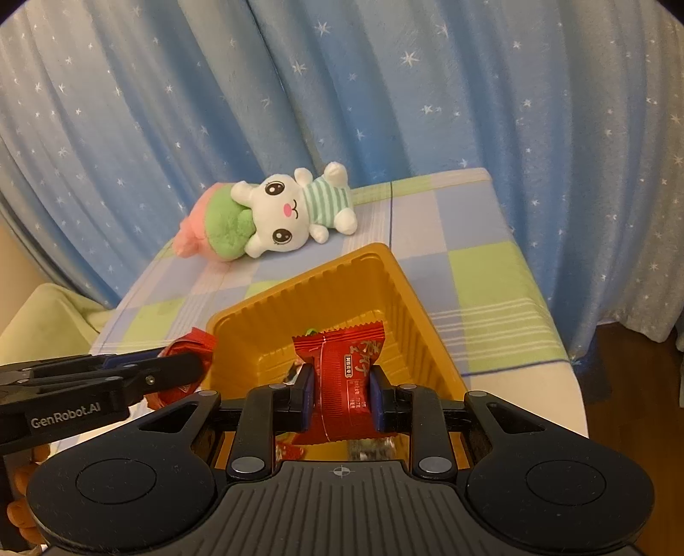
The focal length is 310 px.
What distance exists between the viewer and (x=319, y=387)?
0.130 m

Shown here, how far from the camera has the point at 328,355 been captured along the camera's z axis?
142 millimetres

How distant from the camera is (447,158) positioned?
548mm

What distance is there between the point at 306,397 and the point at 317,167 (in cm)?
60.9

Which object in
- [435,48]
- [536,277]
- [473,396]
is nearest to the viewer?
[473,396]

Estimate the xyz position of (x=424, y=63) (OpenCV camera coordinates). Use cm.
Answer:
(14.4, -39.8, 43.1)

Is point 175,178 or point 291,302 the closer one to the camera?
point 291,302

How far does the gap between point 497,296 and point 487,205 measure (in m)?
0.182

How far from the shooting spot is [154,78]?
50.5 cm

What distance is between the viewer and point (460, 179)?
1.634 ft

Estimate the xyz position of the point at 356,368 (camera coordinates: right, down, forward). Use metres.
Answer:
(0.007, 0.031, 0.135)

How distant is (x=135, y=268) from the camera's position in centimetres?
100.2

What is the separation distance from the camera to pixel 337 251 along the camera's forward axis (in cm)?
46.6

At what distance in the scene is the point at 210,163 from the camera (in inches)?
27.03

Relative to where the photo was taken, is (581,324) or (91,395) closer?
(91,395)

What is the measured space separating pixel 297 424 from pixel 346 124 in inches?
25.11

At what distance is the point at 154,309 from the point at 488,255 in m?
0.580

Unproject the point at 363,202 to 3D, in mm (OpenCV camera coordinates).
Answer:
(39, -164, 545)

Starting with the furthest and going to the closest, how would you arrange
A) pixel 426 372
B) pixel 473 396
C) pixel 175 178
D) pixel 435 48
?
pixel 175 178
pixel 435 48
pixel 426 372
pixel 473 396

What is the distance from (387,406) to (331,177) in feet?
1.377

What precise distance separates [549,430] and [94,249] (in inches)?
54.60

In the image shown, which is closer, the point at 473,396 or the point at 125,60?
the point at 473,396

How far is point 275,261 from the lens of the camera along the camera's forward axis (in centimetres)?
50.4
